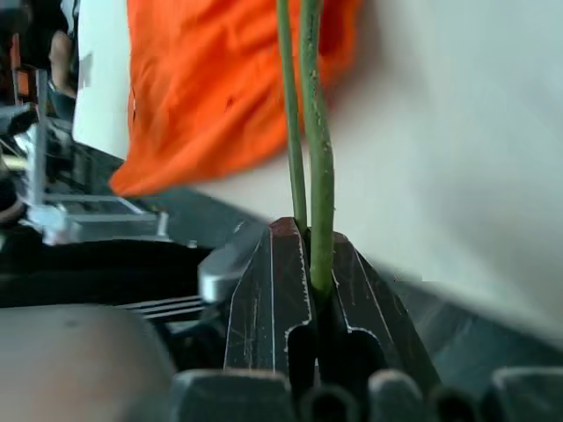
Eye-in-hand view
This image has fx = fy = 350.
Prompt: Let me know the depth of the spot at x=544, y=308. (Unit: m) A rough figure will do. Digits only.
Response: 0.12

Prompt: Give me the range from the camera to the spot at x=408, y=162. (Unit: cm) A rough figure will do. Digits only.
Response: 16

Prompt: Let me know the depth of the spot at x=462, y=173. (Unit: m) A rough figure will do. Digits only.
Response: 0.14

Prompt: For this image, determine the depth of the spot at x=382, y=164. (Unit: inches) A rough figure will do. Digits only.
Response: 7

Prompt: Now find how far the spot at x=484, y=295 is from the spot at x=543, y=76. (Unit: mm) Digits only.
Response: 84

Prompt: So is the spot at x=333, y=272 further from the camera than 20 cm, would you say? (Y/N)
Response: N

